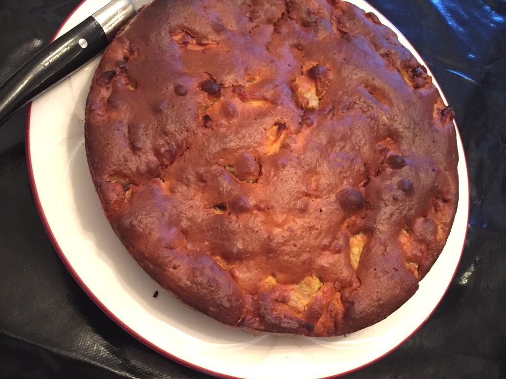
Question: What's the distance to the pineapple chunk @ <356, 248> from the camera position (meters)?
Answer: 0.439 m.

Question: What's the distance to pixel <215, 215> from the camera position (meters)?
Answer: 0.416 m.

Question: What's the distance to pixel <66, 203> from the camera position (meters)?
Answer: 0.452 m.

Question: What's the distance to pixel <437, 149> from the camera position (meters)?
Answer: 0.461 m.

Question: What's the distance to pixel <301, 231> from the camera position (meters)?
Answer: 0.422 m.

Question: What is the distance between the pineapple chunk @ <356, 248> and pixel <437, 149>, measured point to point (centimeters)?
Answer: 9.2 cm.

